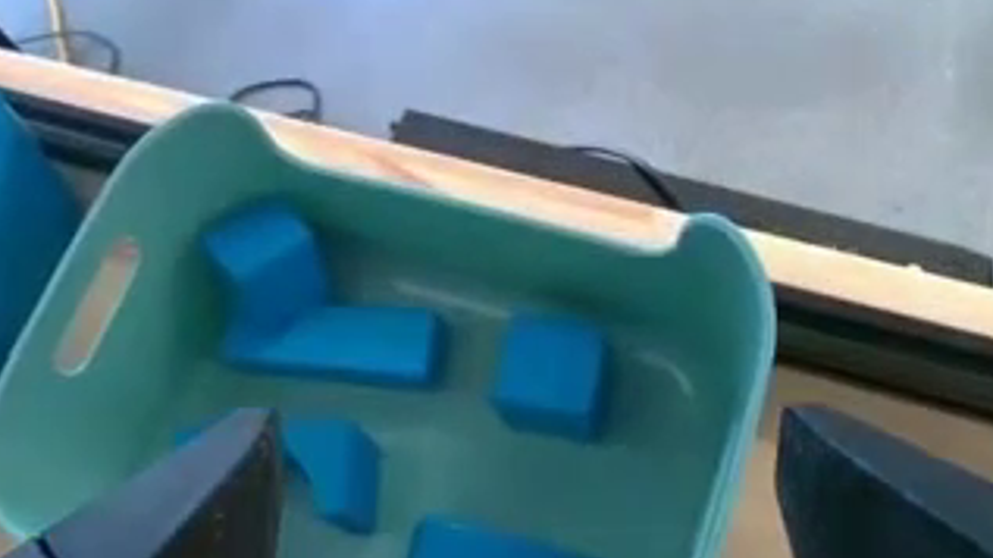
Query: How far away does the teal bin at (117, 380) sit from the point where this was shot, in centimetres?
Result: Approx. 33.8 cm
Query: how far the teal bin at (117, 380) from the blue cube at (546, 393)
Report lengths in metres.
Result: Approx. 0.143 m
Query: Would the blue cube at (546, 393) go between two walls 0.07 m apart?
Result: Yes
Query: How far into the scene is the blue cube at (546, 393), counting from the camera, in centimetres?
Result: Approx. 30.9 cm
